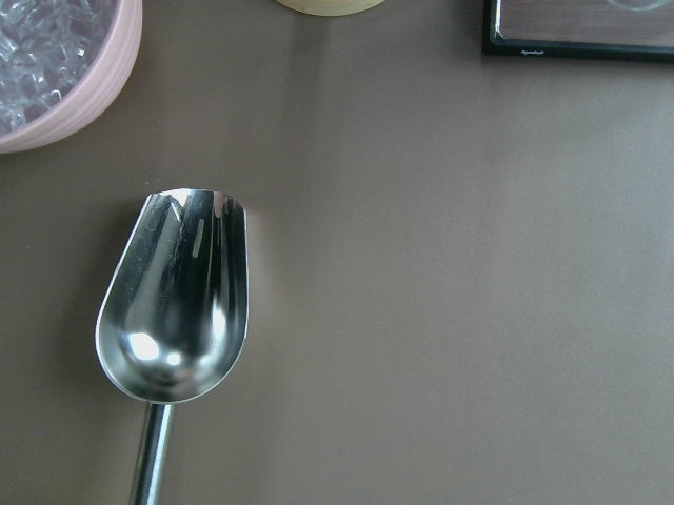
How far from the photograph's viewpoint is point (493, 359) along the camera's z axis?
0.35 meters

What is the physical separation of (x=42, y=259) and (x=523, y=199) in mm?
357

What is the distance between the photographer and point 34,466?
353 mm

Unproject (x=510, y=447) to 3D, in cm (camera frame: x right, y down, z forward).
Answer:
(12.4, 14.2, 35.2)

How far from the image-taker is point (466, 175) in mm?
358

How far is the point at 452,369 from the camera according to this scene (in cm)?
35.4

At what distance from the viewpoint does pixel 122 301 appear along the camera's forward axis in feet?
1.07

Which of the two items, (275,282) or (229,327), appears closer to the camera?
(229,327)

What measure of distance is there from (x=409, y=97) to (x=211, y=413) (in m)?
0.27

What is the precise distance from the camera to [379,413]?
0.35 metres

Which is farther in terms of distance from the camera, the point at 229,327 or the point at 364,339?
the point at 364,339

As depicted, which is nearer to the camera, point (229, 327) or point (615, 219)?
point (229, 327)

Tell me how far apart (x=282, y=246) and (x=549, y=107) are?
0.22 m

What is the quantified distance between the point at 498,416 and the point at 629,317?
120 mm

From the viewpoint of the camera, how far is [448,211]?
0.36 m

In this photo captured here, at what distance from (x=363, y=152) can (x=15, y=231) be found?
0.26 m

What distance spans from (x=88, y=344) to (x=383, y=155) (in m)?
0.26

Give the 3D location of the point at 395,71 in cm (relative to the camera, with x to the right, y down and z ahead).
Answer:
(4.2, -13.4, 36.1)

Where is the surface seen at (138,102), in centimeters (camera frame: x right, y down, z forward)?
(-14.8, -11.0, 36.2)

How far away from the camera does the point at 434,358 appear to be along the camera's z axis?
1.162ft

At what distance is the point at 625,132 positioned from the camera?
358mm
